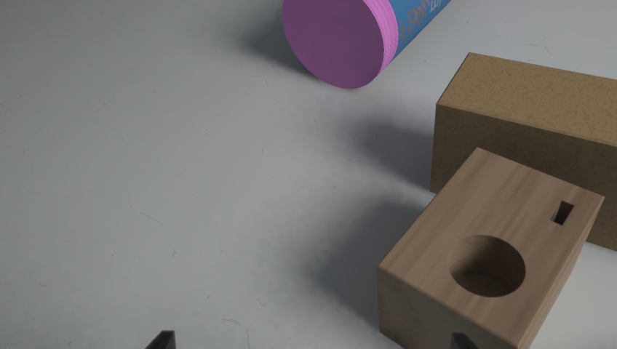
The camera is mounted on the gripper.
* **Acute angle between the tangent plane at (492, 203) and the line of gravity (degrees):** 90
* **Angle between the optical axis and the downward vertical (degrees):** 45
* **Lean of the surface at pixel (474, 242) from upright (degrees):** 0
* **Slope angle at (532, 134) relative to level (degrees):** 90
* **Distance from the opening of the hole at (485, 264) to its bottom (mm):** 22
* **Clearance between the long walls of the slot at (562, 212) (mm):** 4
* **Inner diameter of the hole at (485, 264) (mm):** 22
